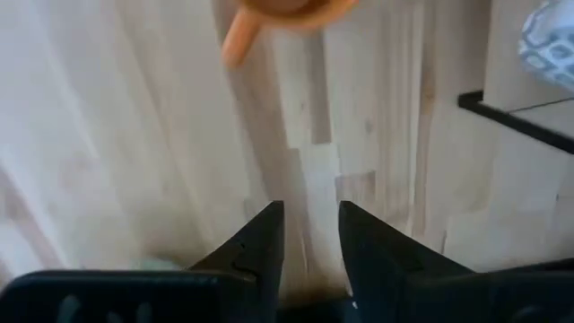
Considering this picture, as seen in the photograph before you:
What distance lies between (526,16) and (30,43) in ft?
1.253

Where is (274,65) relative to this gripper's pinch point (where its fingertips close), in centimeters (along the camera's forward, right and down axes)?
(14.4, -2.2, -10.5)

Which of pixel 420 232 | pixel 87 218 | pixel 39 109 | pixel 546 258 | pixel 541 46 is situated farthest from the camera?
pixel 546 258

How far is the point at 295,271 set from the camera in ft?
1.161

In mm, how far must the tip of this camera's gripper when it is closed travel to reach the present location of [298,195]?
200

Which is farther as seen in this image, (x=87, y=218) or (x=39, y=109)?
(x=87, y=218)

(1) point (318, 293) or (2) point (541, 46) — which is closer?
(2) point (541, 46)

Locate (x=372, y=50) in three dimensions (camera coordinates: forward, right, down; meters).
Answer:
(0.255, 0.074, -0.100)

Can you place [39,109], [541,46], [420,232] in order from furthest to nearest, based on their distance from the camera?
[420,232], [39,109], [541,46]

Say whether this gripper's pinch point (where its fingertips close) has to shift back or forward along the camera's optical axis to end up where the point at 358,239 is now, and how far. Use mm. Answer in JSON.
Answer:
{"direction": "back", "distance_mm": 25}

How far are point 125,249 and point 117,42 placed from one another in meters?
0.215

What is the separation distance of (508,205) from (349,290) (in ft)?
0.712

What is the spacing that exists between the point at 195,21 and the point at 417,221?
0.309 meters

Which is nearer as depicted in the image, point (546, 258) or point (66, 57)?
point (66, 57)

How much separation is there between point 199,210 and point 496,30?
30.7cm

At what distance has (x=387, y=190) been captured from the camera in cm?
31.7

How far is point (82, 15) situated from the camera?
0.737 feet

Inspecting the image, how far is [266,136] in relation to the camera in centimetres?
28.0

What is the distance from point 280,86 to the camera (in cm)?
26.1

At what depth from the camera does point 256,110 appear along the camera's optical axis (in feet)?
0.881

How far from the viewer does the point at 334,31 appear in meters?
0.246

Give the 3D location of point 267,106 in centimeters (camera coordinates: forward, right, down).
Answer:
(26.7, -1.9, -5.3)

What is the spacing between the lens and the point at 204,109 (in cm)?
26.4

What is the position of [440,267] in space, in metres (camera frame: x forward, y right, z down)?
(0.060, 0.032, 0.022)

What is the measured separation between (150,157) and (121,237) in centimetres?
10.3

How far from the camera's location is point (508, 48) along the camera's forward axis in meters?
0.224

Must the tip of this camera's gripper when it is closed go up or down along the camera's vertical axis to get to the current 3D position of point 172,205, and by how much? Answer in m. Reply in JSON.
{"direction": "down", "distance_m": 0.025}
